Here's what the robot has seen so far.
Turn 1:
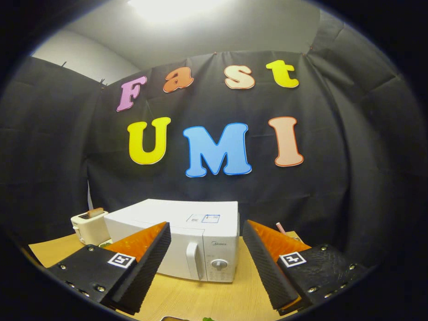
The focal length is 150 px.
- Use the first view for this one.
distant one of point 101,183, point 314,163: point 101,183
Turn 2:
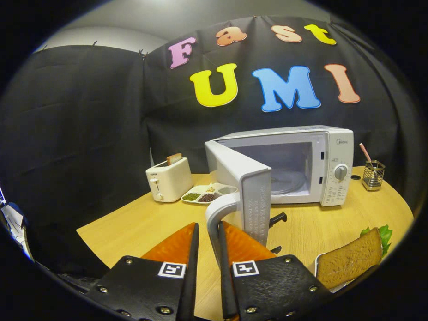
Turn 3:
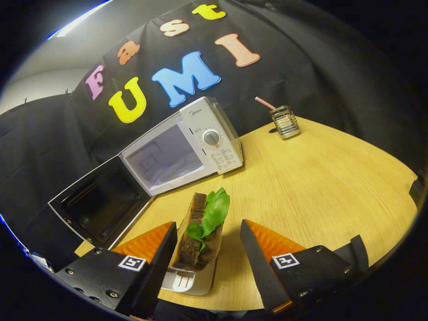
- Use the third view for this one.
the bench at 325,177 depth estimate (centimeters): 24.2
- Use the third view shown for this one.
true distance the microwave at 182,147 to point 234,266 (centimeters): 40.1
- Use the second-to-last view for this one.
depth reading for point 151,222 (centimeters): 43.4
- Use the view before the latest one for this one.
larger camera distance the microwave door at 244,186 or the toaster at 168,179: toaster
